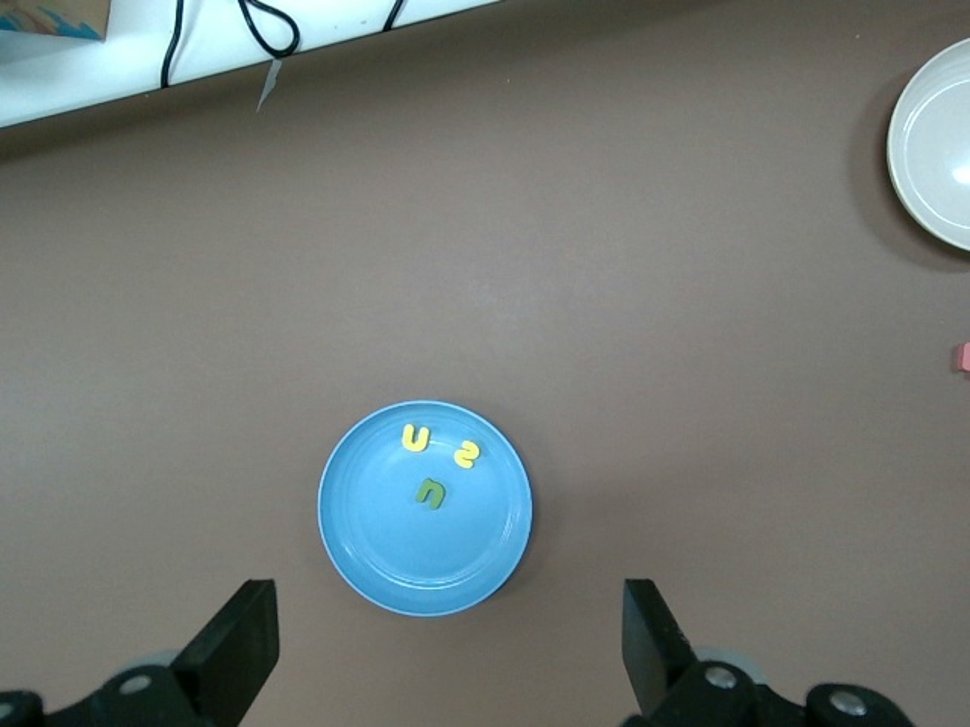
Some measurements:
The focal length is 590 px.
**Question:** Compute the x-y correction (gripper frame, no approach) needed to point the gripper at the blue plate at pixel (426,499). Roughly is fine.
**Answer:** left 2 in, down 4 in

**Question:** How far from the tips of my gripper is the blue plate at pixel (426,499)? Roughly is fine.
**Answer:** 16 in

